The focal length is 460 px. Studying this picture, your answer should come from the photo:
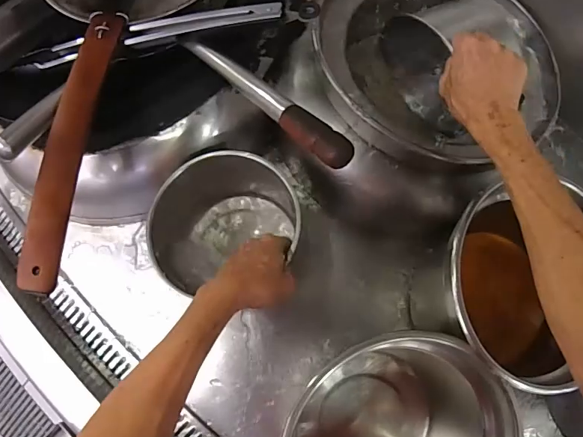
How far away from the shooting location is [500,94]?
0.38m

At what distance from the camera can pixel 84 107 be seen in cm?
44.4

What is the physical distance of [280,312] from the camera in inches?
23.79

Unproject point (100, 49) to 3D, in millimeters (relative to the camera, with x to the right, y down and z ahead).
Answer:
(-222, -198, 475)

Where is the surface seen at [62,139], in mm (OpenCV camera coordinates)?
(-234, -84, 426)

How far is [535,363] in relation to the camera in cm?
50.6

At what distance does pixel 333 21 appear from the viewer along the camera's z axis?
54.7cm

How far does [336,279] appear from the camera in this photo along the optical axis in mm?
615

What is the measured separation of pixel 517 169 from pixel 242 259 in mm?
270

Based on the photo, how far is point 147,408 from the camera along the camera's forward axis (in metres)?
0.32

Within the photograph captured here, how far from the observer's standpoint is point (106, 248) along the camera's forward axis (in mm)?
620

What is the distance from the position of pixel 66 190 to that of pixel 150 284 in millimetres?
234

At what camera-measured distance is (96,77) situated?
0.46 meters

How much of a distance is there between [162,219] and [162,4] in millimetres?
279

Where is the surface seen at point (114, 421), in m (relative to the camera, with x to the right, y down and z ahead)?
(-0.134, 0.148, 0.302)

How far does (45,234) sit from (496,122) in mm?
424
